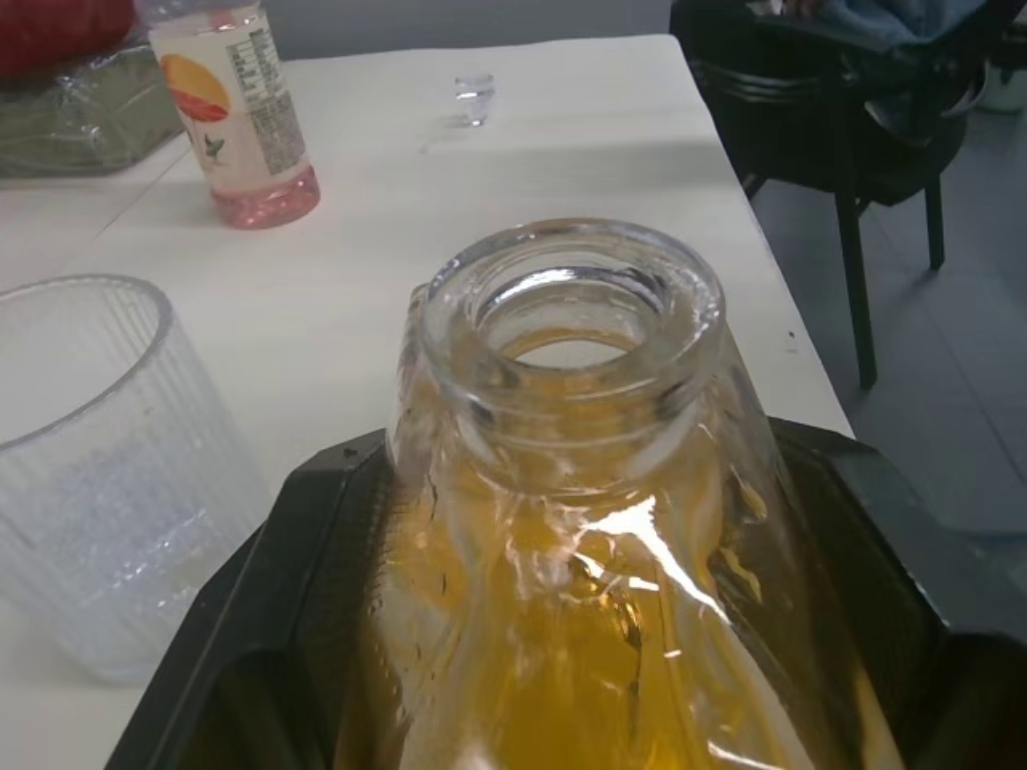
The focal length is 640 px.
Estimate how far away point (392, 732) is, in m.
0.067
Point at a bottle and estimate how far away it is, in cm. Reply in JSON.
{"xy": [215, 52], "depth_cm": 32.4}
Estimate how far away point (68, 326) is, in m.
0.168
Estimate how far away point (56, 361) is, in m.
0.167
